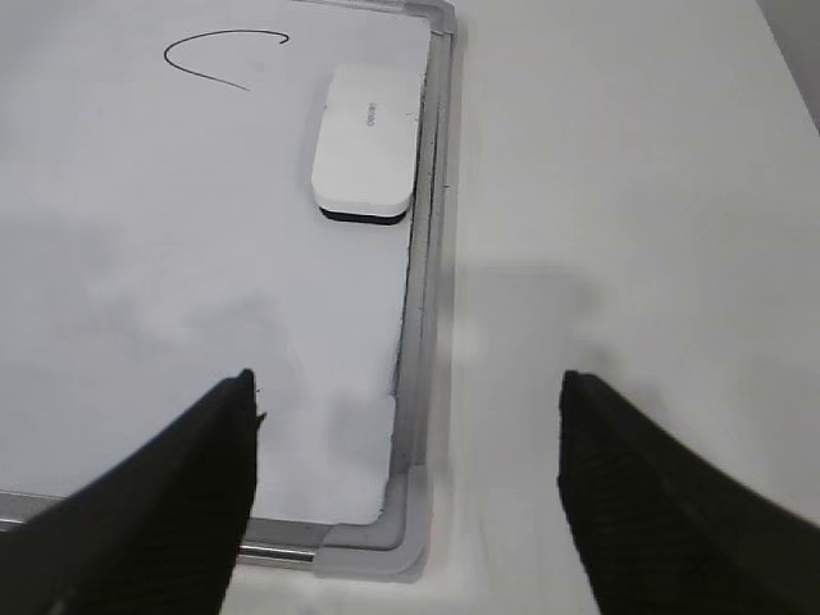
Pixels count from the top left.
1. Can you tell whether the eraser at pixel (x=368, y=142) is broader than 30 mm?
Yes
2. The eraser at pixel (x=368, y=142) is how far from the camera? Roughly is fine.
15 in
